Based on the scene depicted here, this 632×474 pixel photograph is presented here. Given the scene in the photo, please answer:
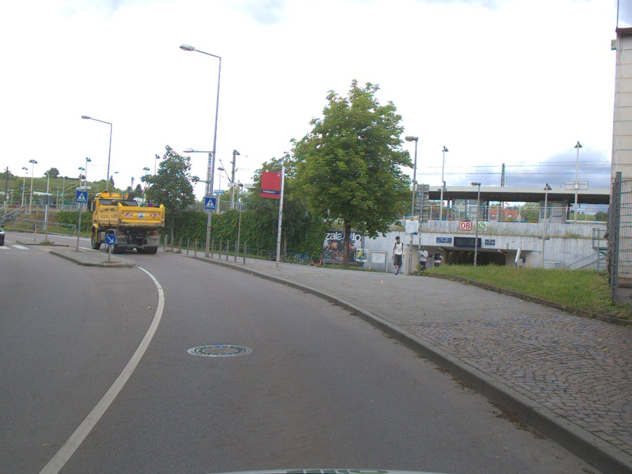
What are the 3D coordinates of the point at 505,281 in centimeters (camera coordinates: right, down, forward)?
(539, 120, 1822)

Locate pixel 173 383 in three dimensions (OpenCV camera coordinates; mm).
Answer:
(-1456, 1431, 6507)

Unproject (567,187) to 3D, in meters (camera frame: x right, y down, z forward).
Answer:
(19.49, -3.69, 49.77)

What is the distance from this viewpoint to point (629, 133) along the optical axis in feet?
76.6

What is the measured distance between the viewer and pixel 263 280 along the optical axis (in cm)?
2060

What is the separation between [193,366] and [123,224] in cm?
2821

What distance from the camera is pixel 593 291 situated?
45.0ft

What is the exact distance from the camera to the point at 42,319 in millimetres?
10864

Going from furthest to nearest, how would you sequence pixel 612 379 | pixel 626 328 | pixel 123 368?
pixel 626 328 > pixel 123 368 > pixel 612 379

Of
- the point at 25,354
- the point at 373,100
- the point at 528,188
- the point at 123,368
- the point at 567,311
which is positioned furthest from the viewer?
the point at 528,188

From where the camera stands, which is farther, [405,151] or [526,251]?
[526,251]

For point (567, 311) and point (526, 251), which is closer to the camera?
point (567, 311)

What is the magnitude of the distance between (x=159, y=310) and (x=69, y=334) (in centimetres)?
300

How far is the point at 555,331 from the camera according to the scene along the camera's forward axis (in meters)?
9.80

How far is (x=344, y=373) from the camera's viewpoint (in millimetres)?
7144

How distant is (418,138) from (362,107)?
340 inches

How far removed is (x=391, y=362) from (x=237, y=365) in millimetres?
1977

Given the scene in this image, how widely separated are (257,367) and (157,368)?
1.14 m

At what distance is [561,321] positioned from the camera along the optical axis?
36.5 ft

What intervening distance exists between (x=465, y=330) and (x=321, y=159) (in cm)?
2634

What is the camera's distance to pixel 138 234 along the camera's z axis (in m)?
35.2

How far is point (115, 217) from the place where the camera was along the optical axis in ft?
115

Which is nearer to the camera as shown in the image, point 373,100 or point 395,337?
point 395,337
